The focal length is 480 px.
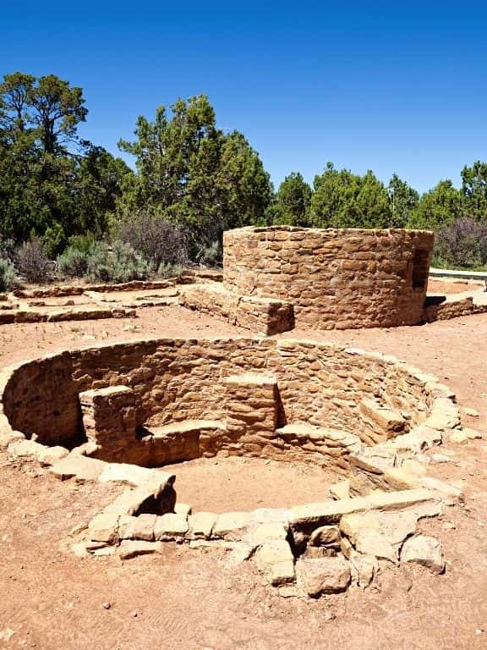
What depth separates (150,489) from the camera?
4.06 metres

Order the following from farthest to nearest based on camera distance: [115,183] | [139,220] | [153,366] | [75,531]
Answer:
1. [115,183]
2. [139,220]
3. [153,366]
4. [75,531]

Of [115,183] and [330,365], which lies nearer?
[330,365]

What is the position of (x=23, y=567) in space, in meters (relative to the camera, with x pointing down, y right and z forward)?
(1.61, -1.47, 3.19)

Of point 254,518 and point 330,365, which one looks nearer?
point 254,518

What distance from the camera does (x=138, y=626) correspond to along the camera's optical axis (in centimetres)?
270

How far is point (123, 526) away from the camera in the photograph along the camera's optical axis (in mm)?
3488

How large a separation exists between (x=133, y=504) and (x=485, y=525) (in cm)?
266

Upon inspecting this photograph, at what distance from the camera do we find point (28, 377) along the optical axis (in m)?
7.04

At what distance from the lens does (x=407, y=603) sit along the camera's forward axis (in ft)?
9.24

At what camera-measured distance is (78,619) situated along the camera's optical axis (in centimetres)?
275

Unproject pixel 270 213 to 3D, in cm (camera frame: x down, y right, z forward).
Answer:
(-944, 226, 4066)

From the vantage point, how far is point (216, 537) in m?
3.41

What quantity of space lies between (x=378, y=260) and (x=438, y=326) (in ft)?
7.79

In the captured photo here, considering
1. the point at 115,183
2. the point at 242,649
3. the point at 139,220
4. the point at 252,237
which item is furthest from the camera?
the point at 115,183

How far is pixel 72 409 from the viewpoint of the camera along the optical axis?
7.82 meters

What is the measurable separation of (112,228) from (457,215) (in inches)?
970

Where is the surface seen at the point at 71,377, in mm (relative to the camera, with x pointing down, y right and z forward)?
(861, -2805, 7805)

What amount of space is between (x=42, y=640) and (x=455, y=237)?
29.1 metres

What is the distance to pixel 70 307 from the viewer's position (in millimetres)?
12195

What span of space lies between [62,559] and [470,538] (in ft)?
9.24

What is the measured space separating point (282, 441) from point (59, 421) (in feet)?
12.2
